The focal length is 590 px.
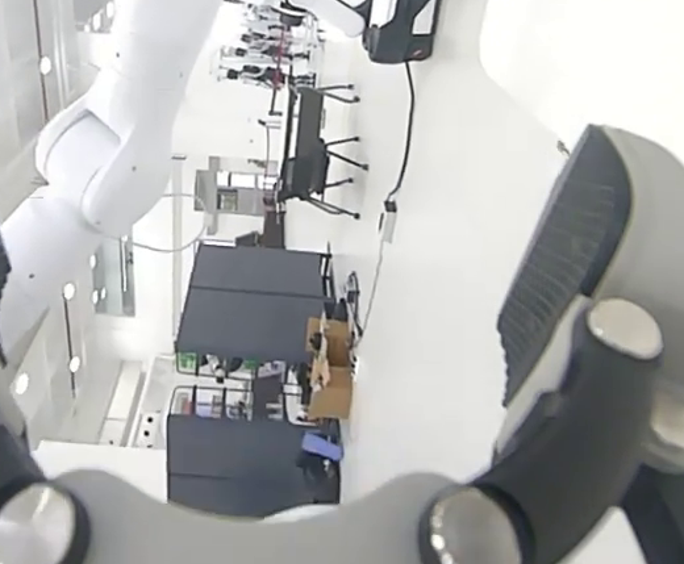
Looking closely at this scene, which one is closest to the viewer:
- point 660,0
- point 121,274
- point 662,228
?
point 662,228

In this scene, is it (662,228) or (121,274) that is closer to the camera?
(662,228)

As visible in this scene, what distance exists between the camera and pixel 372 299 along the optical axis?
451.9 centimetres

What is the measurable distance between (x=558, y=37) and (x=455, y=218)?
7.771 ft

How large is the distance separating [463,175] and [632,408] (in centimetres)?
276.3

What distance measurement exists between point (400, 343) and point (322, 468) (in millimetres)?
2051

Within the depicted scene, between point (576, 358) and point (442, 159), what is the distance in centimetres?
301.9

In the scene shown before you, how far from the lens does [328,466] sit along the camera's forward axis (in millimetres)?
5427

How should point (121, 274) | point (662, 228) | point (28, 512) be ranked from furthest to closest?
point (121, 274) → point (662, 228) → point (28, 512)

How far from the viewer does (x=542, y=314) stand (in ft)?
0.306

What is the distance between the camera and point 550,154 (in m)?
1.974

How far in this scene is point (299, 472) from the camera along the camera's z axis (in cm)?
543.7

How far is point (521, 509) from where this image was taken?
0.238ft

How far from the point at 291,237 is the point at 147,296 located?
184.5 centimetres

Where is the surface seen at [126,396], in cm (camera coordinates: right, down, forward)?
(-246.0, 121.1, 687.5)

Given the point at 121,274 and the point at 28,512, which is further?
the point at 121,274

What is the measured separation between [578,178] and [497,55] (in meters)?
0.605

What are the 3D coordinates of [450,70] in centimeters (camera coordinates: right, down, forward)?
(53.4, -105.9, 283.5)

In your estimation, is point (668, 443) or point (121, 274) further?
point (121, 274)

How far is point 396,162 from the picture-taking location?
149.30 inches

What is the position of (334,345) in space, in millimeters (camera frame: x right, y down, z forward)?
(-97, 426, 4941)

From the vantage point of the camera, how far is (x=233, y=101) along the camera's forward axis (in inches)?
240.72

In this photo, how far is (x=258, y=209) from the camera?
20.899 feet
